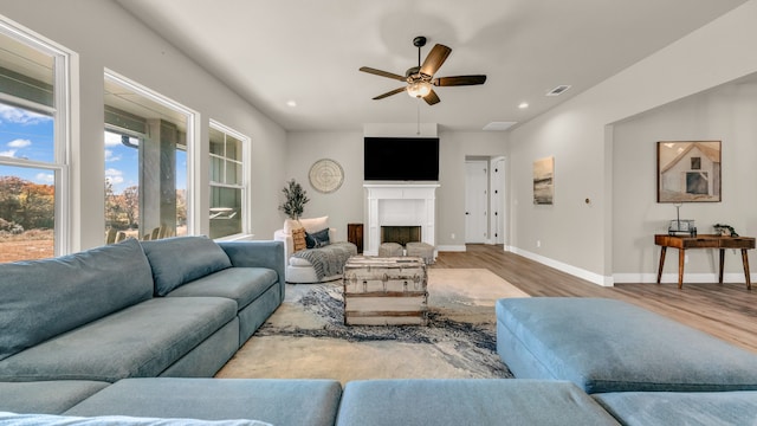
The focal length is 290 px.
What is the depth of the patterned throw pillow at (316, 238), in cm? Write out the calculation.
Opposite edges: (305, 241), (329, 236)
Physical span ≈ 36.3 cm
Span in the image = sqrt((329 - 305)^2 + (241 - 236)^2) = 25 px
Depth = focal length * physical span / span in the image = 290 * 36.3 / 25 = 421.1 cm
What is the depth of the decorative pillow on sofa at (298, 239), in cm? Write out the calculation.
Opposite edges: (298, 227), (301, 250)
Physical span ≈ 33.4 cm
Span in the image = sqrt((301 - 298)^2 + (250 - 227)^2) = 23 px
Depth = focal length * physical span / span in the image = 290 * 33.4 / 23 = 421.1 cm
